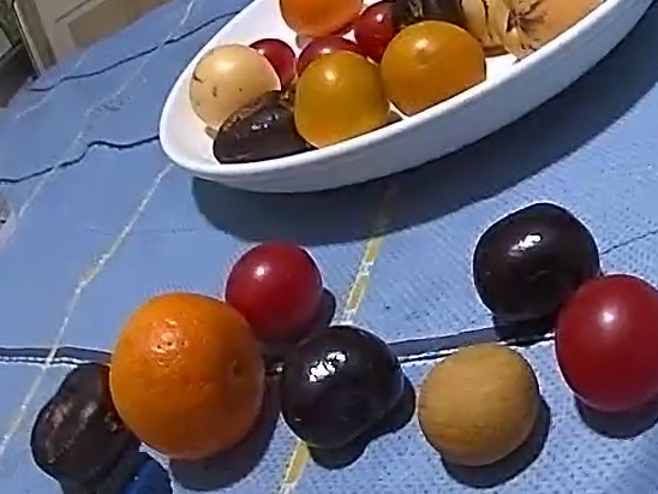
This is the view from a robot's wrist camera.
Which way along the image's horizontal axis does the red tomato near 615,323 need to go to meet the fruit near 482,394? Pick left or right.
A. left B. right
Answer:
A
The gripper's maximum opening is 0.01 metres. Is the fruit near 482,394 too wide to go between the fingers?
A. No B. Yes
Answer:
B
